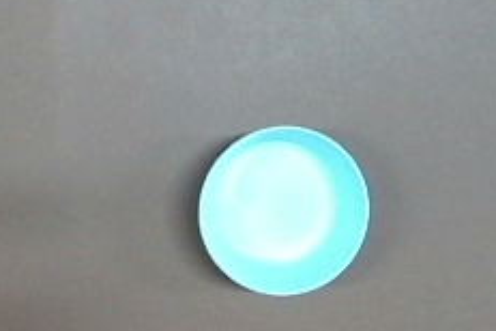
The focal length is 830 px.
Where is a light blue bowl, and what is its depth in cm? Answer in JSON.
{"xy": [284, 194], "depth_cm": 62.2}
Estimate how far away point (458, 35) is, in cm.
61.2
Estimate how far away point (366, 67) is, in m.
0.616
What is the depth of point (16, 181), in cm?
63.1
